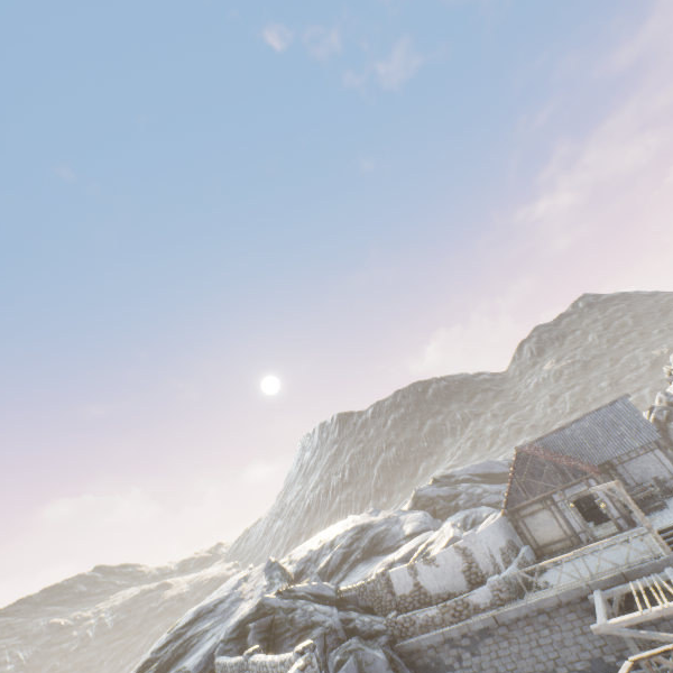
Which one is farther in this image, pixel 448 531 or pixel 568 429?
pixel 568 429

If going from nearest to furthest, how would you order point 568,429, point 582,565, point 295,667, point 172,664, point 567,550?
point 295,667, point 582,565, point 567,550, point 172,664, point 568,429

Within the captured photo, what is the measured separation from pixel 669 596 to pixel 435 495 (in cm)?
2731

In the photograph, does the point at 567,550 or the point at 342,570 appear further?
the point at 342,570

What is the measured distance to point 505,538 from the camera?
2198 centimetres

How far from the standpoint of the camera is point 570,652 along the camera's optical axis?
15830 millimetres

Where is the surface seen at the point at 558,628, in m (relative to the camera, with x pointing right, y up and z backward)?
(9.77, -12.94, -16.31)

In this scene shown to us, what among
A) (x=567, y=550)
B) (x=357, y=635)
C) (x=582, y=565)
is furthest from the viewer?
(x=567, y=550)

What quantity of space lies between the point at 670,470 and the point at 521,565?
12.4 m

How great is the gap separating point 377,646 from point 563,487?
13.8 meters

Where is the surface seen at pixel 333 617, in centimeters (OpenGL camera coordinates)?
(-18, -1567, -2024)

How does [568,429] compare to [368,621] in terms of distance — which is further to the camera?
[568,429]

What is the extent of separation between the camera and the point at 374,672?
17921 mm

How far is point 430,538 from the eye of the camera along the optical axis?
27.4m

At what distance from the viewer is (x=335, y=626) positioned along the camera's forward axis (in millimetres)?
19742

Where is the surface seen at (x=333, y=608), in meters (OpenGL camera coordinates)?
(-0.18, -15.78, -21.05)

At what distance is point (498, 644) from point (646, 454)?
16.3m

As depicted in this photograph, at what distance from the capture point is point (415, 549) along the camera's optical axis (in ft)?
92.0

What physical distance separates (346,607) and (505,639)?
900 centimetres

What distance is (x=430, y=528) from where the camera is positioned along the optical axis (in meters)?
32.0

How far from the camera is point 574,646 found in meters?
15.8

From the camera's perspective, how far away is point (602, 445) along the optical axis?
2561 cm

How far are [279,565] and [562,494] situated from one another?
2168cm
